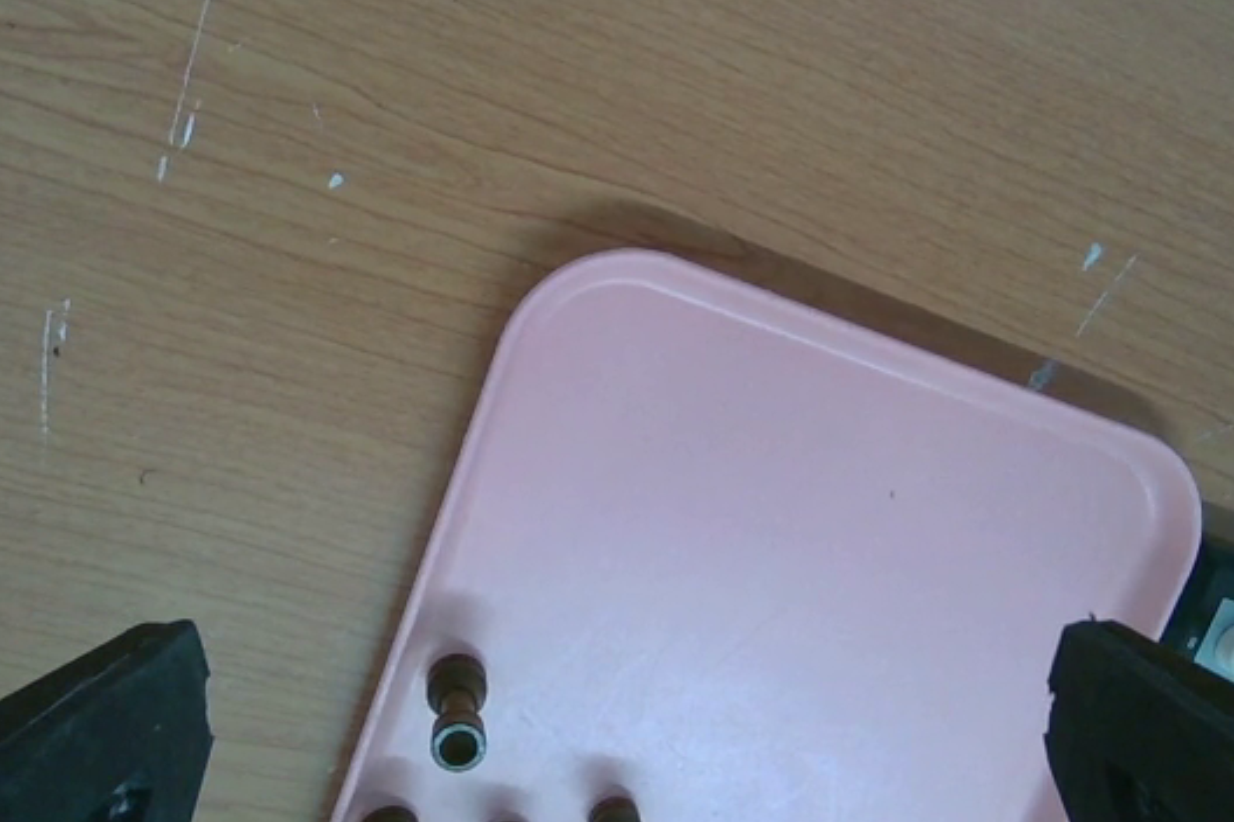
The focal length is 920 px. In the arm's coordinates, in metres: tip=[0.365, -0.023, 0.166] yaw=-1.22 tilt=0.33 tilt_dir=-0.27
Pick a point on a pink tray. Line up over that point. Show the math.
Pink tray: at (763, 556)
Spot straight below the gripper: (517, 388)
Error right in the picture: about 0.069 m
Error up in the picture: about -0.053 m
Picture right, in the arm's axes = (cos(yaw), sin(yaw)) = (cos(-1.22), sin(-1.22)) = (0.344, -0.939)
Picture up, in the arm's axes = (-sin(yaw), cos(yaw)) = (0.939, 0.344)
Move = error right * picture right + error up * picture up = 0.069 * (0.344, -0.939) + (-0.053) * (0.939, 0.344) = (-0.026, -0.083) m
New position = tip + move = (0.365, -0.023) + (-0.026, -0.083) = (0.339, -0.106) m
Distance to move = sqrt((-0.026)^2 + (-0.083)^2) = 0.087 m
Already lined up (within 0.02 m)? 0.087 >= 0.02, so no
